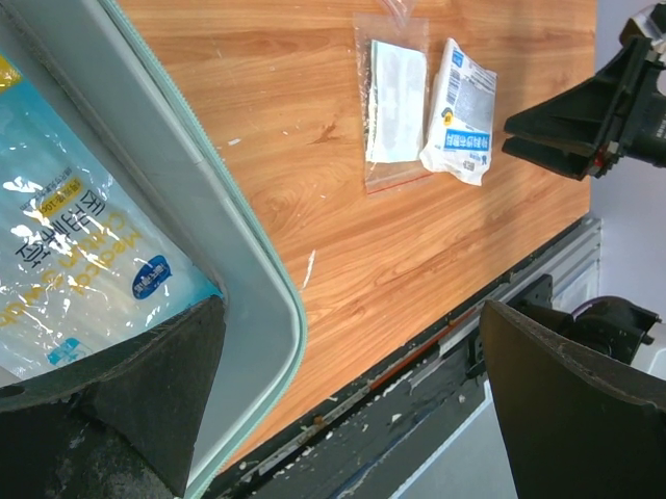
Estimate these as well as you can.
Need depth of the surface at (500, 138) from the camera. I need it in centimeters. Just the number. 48.0
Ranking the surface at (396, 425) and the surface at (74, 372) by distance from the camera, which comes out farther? surface at (396, 425)
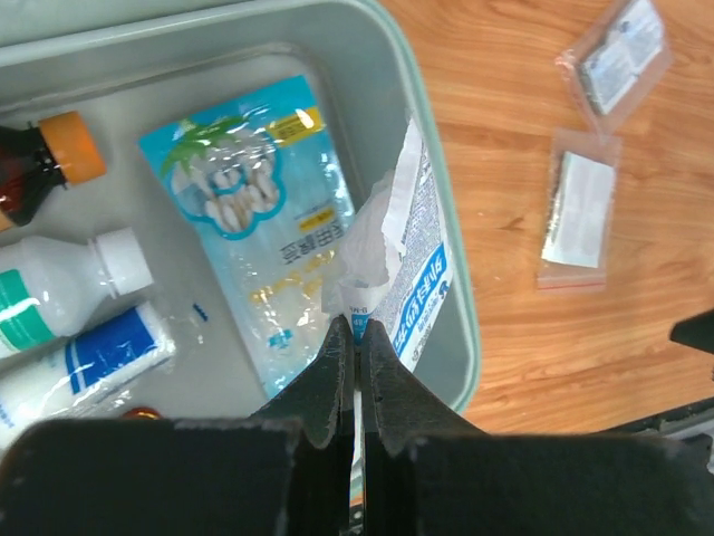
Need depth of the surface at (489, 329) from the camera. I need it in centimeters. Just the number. 37.9
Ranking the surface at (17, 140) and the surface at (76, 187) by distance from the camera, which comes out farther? surface at (76, 187)
